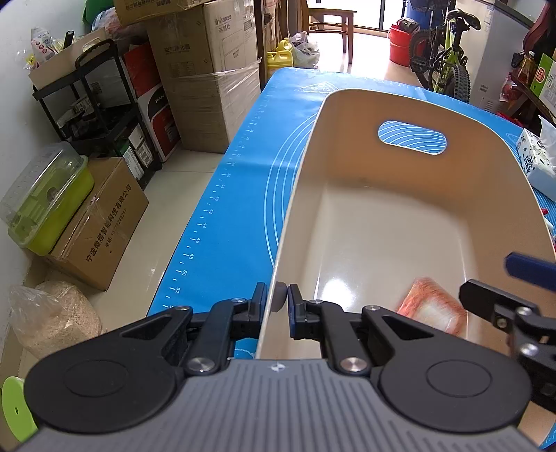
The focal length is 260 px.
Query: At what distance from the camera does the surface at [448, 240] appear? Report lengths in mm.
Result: 250 mm.
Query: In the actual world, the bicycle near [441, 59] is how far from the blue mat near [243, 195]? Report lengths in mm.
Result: 1020 mm.
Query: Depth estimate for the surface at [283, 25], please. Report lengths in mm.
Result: 1410 mm.
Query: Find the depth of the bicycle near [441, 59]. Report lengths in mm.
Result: 712 mm.
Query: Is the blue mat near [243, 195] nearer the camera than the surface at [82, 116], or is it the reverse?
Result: The blue mat near [243, 195].
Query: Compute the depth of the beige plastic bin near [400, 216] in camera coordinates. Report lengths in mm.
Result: 271 mm.
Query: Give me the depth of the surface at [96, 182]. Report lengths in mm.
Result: 663 mm.
